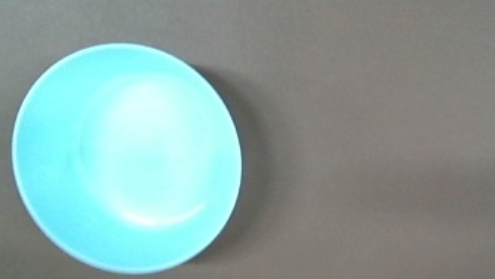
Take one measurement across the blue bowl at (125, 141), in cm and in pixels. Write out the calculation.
True size ≈ 12.1 cm
Edge pixels: (43, 75), (211, 243)
Size in pixels = √((211 − 43)² + (243 − 75)²) = 238 px
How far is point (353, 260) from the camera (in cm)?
35.2
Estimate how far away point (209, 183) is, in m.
0.334
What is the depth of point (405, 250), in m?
0.351
